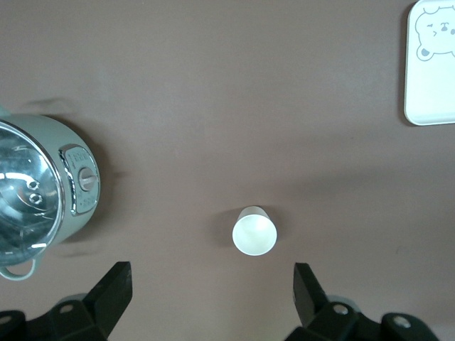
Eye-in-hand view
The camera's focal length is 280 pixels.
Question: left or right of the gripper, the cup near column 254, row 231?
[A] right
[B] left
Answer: A

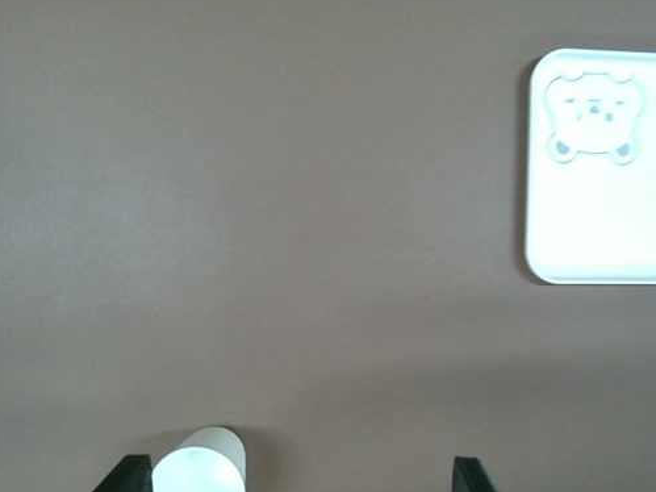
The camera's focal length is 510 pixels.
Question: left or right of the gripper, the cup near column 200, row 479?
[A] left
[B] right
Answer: A

